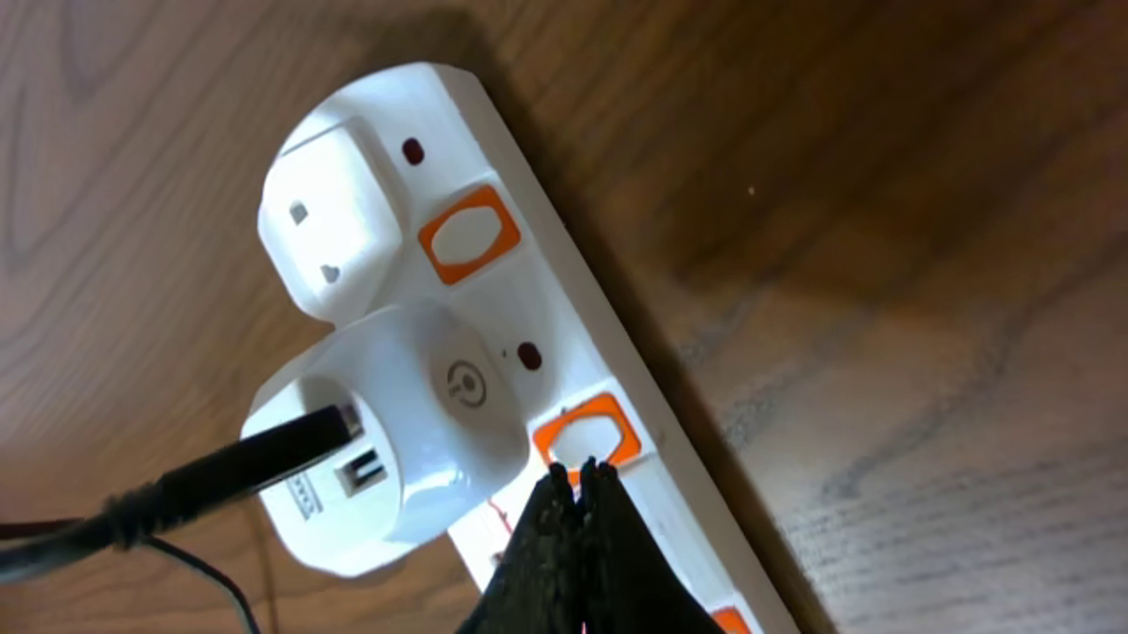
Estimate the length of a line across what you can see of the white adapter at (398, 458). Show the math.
Physical size ≈ 9.2 cm
Opposite edges: (278, 529), (620, 330)
Apparent size = √((620 - 278)² + (529 - 330)²) = 396 px
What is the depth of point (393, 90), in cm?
13.6
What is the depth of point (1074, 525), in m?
0.109
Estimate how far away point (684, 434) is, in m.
0.141
